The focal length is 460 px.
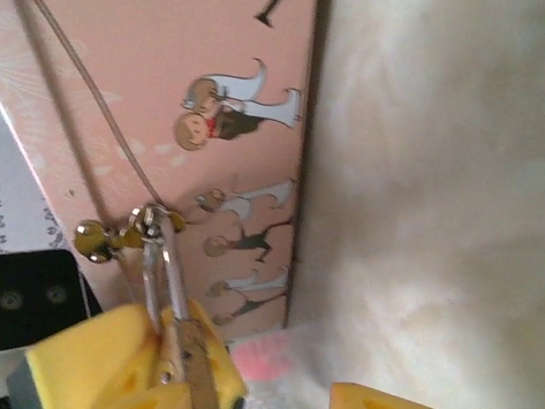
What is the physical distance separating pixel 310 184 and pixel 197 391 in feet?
0.29

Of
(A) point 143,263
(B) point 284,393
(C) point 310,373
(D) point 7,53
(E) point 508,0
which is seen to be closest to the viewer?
(E) point 508,0

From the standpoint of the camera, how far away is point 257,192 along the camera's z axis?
161 mm

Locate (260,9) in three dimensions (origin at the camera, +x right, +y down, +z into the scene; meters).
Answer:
(-0.003, -0.048, 0.114)

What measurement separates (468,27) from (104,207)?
0.340 feet

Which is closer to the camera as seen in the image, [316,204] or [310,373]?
[316,204]

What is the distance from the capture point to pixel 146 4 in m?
0.10

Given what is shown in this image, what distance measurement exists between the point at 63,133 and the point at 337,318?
0.374 feet

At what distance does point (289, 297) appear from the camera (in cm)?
22.8

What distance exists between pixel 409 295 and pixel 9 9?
11.1 cm

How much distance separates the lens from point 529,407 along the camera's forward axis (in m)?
0.08

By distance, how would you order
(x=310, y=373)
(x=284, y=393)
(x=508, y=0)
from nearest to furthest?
(x=508, y=0), (x=310, y=373), (x=284, y=393)

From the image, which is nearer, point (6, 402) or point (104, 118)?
point (104, 118)

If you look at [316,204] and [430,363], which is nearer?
[430,363]

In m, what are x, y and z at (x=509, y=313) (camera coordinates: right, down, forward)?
(0.044, 0.020, 0.083)

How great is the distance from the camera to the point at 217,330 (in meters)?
0.21

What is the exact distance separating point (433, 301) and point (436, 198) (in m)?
0.03

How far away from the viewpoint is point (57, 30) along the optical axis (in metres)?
0.10

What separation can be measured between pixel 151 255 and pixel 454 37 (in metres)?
0.10

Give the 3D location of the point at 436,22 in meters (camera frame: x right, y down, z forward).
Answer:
(0.032, -0.035, 0.091)

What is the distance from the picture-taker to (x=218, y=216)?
0.16 metres

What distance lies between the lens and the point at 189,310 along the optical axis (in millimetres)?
126

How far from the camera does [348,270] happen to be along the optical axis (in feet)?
0.50
